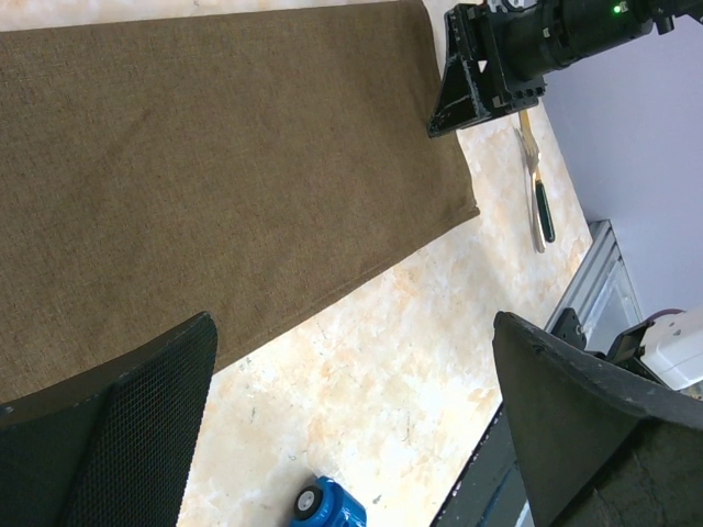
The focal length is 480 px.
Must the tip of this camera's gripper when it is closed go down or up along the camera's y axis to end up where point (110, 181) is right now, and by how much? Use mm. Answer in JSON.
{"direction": "up", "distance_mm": 71}

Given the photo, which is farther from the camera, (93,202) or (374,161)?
(374,161)

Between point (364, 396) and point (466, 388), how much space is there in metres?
0.15

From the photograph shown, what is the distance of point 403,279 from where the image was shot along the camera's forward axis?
465 mm

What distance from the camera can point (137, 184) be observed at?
30.9cm

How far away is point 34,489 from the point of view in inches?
2.59

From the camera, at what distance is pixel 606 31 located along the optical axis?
1.180ft

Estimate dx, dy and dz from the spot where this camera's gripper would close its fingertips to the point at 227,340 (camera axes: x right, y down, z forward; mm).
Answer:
(-90, 36, 192)

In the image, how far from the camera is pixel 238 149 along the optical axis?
357mm

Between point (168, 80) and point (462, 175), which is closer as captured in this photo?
point (168, 80)

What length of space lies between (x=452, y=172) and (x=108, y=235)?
35.9 centimetres

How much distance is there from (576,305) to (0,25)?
2.313 feet

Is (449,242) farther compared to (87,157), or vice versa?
(449,242)

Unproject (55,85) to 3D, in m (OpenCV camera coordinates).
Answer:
(-0.177, -0.106, 0.281)

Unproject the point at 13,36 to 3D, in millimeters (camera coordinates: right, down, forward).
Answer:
(-193, -130, 269)

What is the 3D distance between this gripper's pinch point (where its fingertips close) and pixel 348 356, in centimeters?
27.2

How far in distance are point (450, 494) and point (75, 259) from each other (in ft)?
1.37

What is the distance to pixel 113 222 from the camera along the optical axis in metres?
0.30

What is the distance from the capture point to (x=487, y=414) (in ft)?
1.77

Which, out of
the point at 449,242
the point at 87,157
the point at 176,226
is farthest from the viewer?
the point at 449,242

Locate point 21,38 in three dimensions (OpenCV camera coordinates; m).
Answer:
(-0.190, -0.130, 0.272)

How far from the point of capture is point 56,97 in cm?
28.1

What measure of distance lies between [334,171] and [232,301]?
5.79 inches

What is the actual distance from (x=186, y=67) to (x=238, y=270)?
0.488ft

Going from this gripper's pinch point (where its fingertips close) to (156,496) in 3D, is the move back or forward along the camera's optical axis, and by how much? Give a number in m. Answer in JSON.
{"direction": "back", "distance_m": 0.045}

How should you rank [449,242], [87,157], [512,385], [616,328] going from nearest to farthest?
[512,385] < [87,157] < [449,242] < [616,328]

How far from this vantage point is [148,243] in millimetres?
310
